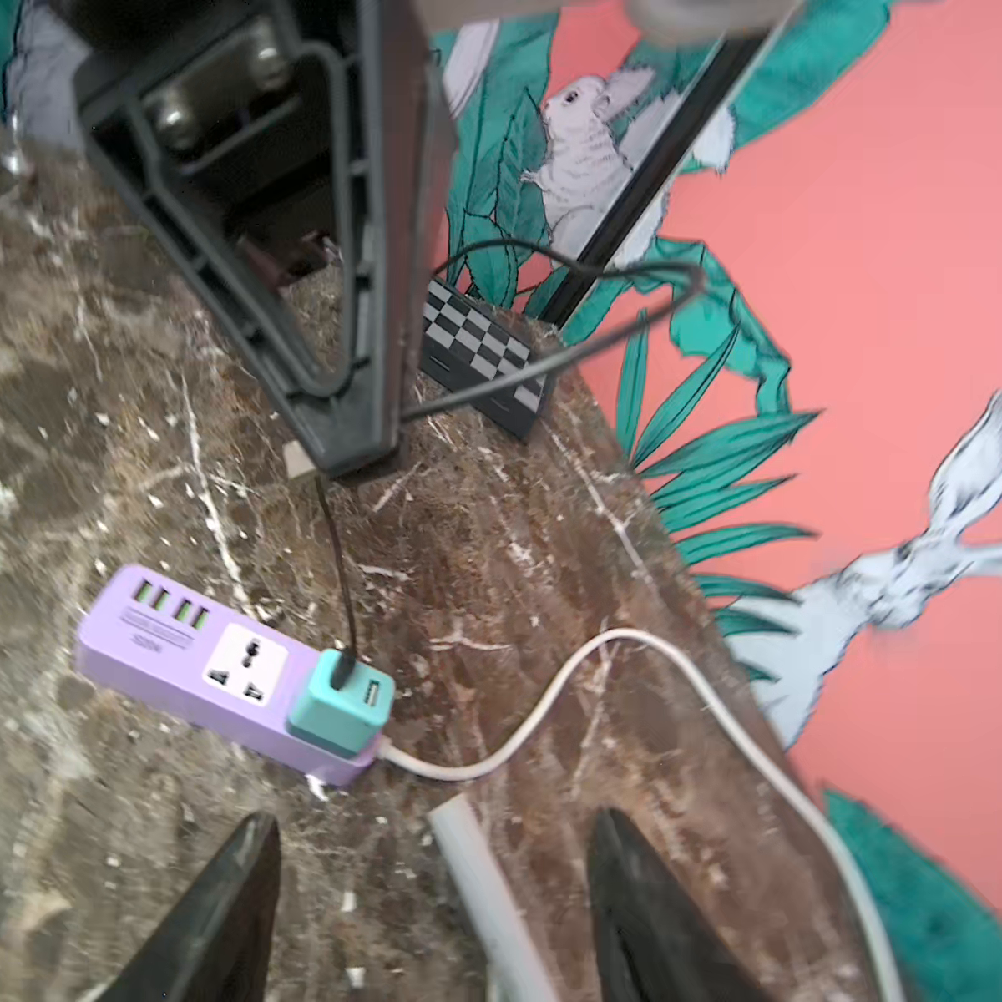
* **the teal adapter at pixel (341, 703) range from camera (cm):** 25.6
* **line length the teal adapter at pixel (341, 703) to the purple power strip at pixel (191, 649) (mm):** 86
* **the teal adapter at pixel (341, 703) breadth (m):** 0.040
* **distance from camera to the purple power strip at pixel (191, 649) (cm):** 28.3
